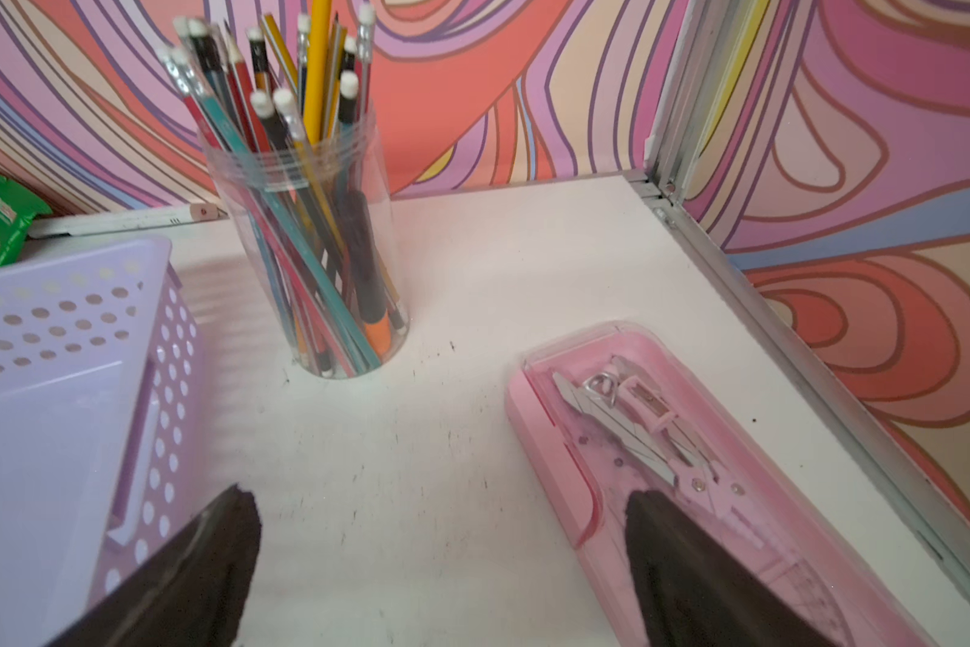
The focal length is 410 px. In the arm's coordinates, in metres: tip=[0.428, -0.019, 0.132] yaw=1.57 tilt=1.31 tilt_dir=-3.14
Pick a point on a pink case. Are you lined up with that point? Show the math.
Pink case: pixel (778, 536)
Spot straight below the gripper: (459, 636)
Offset right in the picture ~ 0.148 m
Offset up in the picture ~ 0.032 m
Picture right, in the arm's axes = (cos(yaw), sin(yaw)) = (cos(1.57), sin(1.57)) = (0.001, 1.000)
Picture up, in the arm's axes = (-sin(yaw), cos(yaw)) = (-1.000, 0.001)
Move = offset right * picture right + offset up * picture up = 0.148 * (0.001, 1.000) + 0.032 * (-1.000, 0.001) = (-0.032, 0.148) m
Goal = tip + move = (0.428, -0.019) + (-0.032, 0.148) = (0.396, 0.129) m
Distance to move = sqrt((-0.032)**2 + 0.148**2) = 0.151 m
Lined up (within 0.02 m)? 0.151 >= 0.02, so no
